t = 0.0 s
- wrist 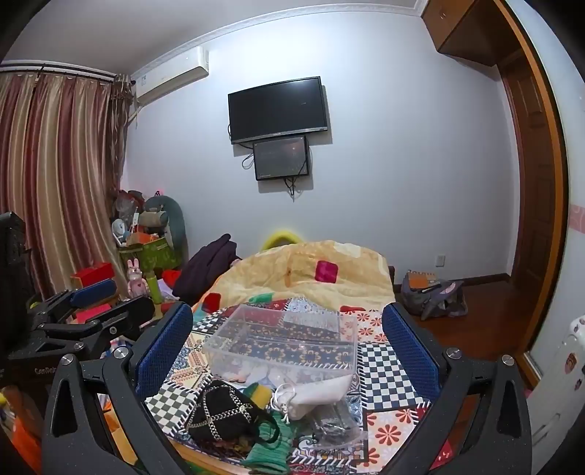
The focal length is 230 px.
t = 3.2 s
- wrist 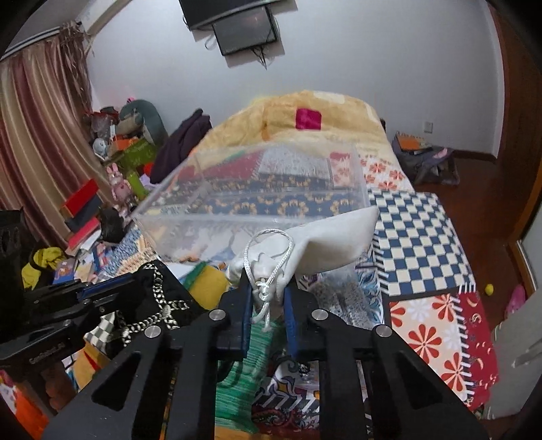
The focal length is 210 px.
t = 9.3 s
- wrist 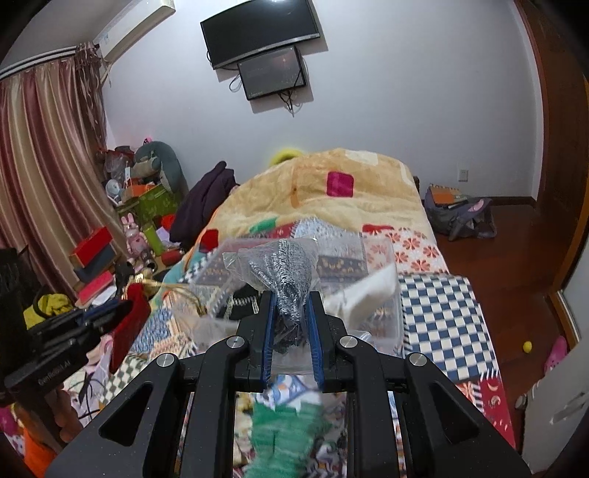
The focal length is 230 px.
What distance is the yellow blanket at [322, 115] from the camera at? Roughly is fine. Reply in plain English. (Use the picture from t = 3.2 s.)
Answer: Roughly 0.6 m from the viewpoint.
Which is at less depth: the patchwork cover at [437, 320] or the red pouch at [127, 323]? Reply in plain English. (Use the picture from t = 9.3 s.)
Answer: Going with the red pouch.
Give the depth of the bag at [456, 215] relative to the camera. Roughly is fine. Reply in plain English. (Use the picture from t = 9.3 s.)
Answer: Somewhere near 1.0 m.
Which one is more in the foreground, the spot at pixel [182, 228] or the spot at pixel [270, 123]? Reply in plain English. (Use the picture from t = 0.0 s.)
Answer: The spot at pixel [270, 123] is closest.
